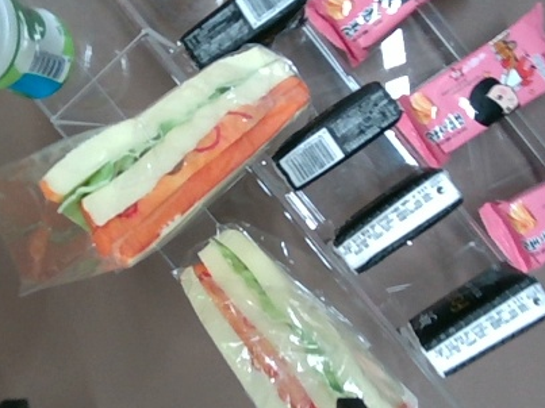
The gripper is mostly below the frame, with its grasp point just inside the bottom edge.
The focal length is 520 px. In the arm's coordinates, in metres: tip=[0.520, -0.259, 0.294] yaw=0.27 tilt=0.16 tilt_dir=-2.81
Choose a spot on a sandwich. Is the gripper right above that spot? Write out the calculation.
Sandwich: pixel (298, 358)
Spot straight below the gripper: (238, 299)
Gap right in the picture ≈ 0.030 m
Gap up in the picture ≈ -0.018 m
Picture right, in the arm's axes = (cos(yaw), sin(yaw)) = (cos(0.27), sin(0.27)) = (0.964, 0.267)
Picture up, in the arm's axes = (-sin(yaw), cos(yaw)) = (-0.267, 0.964)
Move = gap right × picture right + gap up × picture up = 0.030 × (0.964, 0.267) + (-0.018) × (-0.267, 0.964) = (0.034, -0.009) m
New position = tip + move = (0.520, -0.259) + (0.034, -0.009) = (0.554, -0.268) m
Length of the move = √(0.034² + (-0.009)²) = 0.035 m
Lined up (within 0.02 m)? 0.035 ≥ 0.02, so no
